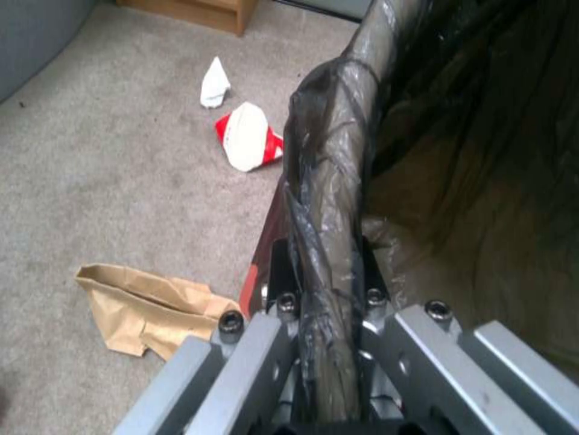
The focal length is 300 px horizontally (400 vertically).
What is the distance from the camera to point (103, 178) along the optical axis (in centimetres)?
49.6

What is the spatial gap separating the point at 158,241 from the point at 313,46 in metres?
0.706

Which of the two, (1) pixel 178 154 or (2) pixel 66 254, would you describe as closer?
(2) pixel 66 254

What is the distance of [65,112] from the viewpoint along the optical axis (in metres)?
0.563

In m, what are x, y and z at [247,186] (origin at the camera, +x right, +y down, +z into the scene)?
(-0.076, -0.050, 0.557)

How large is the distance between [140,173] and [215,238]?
0.165 metres

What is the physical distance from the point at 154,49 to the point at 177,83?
0.128m

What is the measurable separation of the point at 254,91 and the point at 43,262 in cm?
49.6

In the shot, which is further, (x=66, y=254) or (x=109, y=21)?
(x=109, y=21)

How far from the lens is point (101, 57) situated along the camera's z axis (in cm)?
68.0

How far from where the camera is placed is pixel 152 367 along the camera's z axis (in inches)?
14.99

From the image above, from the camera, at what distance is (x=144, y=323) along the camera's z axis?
39.4 cm

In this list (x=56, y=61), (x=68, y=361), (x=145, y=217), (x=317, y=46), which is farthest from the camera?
(x=317, y=46)

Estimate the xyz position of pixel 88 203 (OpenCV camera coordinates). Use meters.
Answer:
(-0.316, -0.022, 0.467)

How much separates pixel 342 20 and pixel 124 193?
0.936m

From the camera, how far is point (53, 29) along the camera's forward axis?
655 mm

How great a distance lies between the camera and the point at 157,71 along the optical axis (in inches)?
27.23

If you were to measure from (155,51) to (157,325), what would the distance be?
0.565 metres

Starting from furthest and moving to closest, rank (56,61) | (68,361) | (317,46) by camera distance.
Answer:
(317,46) → (56,61) → (68,361)

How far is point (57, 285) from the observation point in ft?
1.312

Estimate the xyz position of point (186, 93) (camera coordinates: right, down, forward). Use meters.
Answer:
(-0.229, -0.216, 0.667)

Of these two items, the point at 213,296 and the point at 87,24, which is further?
the point at 87,24

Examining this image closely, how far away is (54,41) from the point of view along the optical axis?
657mm
